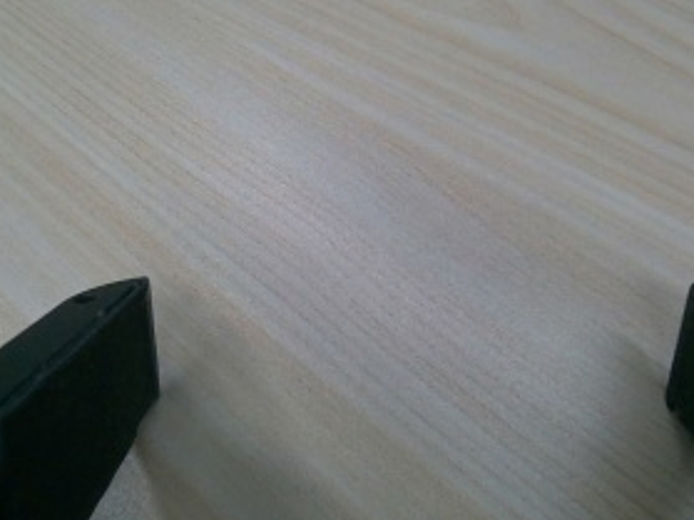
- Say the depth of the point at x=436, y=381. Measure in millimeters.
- 99 mm
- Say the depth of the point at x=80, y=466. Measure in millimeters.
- 65 mm
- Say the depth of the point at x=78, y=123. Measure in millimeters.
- 128 mm
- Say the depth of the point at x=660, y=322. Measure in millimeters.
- 103 mm
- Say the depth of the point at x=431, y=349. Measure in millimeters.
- 102 mm
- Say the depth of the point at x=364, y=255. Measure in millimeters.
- 111 mm
